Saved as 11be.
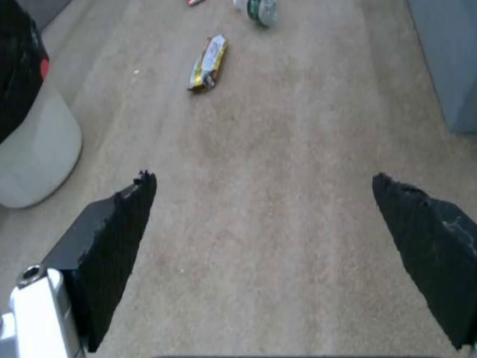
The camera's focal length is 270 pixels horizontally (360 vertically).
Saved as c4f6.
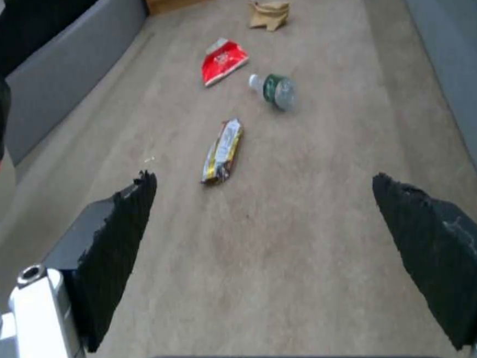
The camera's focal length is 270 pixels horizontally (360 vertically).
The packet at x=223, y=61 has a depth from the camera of 35.6 inches.
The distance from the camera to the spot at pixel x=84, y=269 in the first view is 2.8 inches.
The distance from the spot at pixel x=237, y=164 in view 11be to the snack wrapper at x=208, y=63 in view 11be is 9.9 inches.
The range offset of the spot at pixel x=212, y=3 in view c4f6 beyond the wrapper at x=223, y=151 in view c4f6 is 29.3 inches.
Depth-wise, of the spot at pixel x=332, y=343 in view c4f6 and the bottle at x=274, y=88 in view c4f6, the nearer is the spot at pixel x=332, y=343 in view c4f6.
